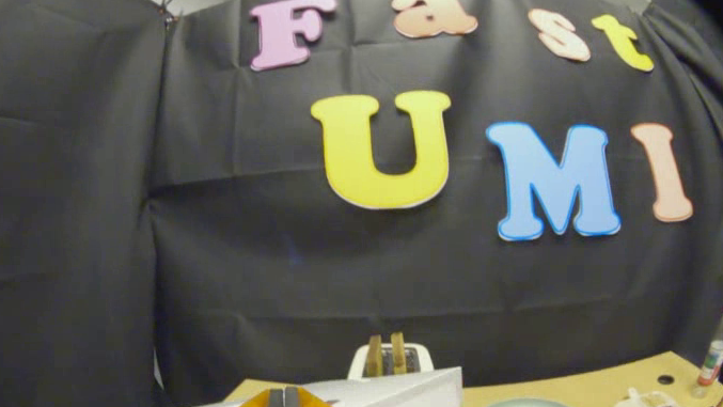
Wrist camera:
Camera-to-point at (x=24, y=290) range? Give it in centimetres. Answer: 44.0 cm.
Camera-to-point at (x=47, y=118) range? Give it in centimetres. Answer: 55.3 cm.
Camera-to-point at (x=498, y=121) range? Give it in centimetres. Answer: 79.0 cm.
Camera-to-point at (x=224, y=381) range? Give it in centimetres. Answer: 78.6 cm.
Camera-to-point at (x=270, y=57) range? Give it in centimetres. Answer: 94.5 cm.
